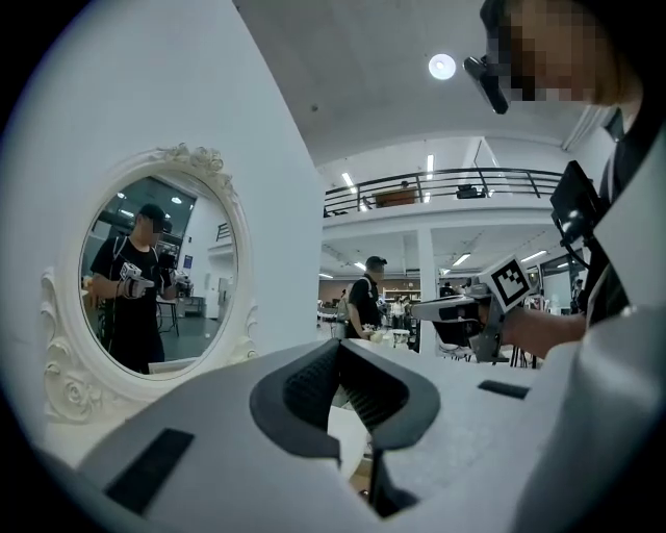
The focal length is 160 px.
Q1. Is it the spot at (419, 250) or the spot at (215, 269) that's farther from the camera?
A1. the spot at (419, 250)

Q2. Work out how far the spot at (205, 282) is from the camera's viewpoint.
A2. about 1.3 ft

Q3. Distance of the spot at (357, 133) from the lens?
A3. about 11.0 ft

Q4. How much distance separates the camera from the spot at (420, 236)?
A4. about 8.1 ft

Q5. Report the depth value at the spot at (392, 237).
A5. about 10.1 ft

